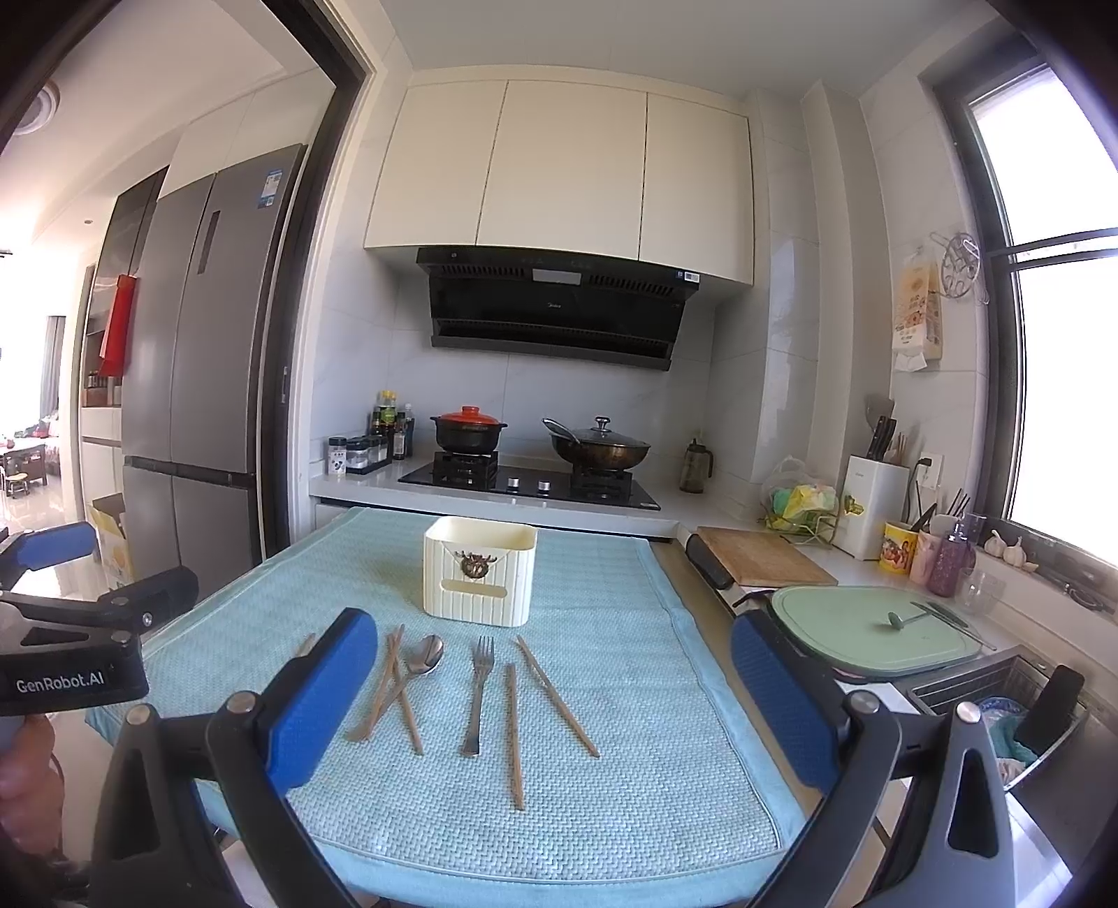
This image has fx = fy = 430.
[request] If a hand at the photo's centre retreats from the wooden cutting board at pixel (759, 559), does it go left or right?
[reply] left
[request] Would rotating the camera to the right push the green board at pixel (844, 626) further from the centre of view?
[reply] no
